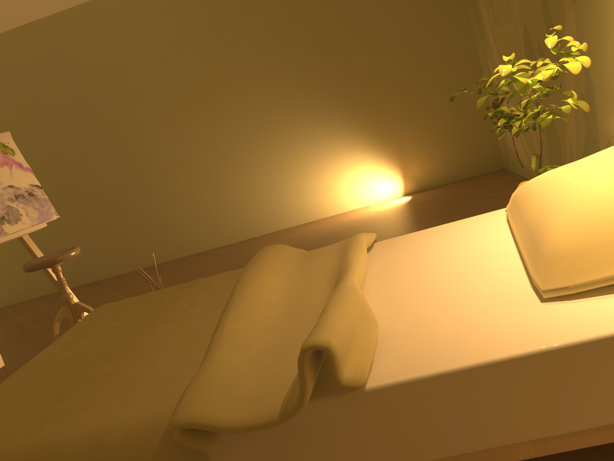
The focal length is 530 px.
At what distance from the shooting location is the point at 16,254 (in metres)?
5.23

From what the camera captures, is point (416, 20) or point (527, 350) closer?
point (527, 350)

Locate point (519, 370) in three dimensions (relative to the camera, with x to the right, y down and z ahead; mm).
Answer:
(385, 253, 964)

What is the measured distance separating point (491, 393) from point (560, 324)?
19 centimetres

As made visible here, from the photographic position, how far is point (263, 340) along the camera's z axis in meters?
1.25

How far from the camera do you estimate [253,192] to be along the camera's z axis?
488 cm

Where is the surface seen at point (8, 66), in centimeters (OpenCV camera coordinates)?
(-270, -148, 481)

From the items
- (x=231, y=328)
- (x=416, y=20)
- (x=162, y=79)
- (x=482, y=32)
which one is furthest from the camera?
(x=162, y=79)

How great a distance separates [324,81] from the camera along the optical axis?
460 cm

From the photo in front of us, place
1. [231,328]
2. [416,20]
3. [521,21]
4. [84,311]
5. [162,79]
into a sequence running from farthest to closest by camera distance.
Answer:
[162,79] > [416,20] > [84,311] > [521,21] > [231,328]

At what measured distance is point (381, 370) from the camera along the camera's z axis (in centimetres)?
105

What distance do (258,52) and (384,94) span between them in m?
1.14

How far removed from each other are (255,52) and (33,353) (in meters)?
2.92

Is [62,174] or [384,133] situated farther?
[62,174]

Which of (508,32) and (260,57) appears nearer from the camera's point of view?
(508,32)

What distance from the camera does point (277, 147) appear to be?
476cm

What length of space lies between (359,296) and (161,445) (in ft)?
1.62

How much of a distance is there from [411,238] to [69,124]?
13.3 feet

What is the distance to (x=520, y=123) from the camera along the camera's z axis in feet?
6.39

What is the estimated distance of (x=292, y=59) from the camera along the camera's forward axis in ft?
15.0

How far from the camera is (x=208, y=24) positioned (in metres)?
4.57

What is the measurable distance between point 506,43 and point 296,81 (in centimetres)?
176

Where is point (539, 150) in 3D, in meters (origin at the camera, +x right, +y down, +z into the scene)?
(1.55, -0.53, 3.53)
